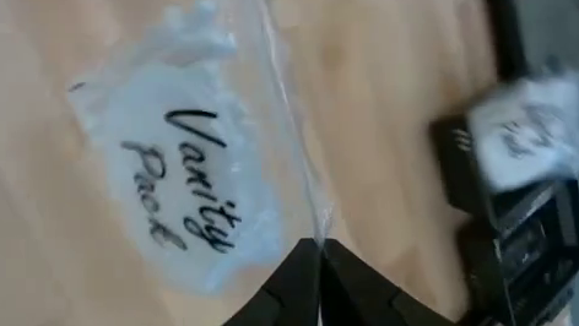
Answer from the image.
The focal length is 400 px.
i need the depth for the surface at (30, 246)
about 206 millimeters
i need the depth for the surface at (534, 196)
about 369 millimeters
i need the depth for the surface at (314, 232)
about 304 millimeters
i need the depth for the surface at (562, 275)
about 431 millimeters
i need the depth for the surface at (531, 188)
about 366 millimeters
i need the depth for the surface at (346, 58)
about 320 millimeters
